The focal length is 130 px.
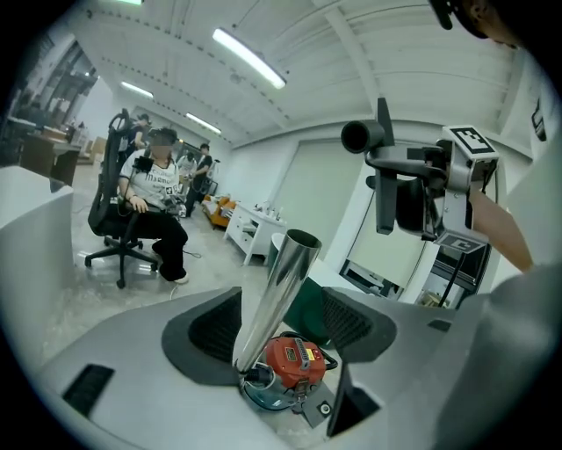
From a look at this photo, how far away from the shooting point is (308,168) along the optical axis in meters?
2.404

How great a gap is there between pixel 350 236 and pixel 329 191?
85.2 centimetres

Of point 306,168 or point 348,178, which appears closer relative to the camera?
point 348,178

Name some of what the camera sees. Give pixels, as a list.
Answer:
- red vacuum canister [294, 359]
- polished metal wand [276, 289]

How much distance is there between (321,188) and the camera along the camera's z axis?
2.116m

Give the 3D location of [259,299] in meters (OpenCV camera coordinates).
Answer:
(-0.252, 0.812, 1.276)

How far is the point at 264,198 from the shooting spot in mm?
2800

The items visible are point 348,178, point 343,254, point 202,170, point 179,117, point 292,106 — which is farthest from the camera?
point 179,117

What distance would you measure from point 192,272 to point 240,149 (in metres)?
4.630

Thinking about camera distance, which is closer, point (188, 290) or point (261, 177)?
point (188, 290)

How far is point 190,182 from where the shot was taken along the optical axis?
2.486 metres

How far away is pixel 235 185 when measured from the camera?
3.885 meters

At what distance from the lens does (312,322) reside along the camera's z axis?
0.938 metres

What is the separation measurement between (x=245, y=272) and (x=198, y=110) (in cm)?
468.7

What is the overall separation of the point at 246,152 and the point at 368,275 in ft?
15.381

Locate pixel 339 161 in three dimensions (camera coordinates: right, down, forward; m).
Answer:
(0.931, -1.018, 2.006)

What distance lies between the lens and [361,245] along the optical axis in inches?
60.24

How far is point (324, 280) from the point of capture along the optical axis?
3.456ft
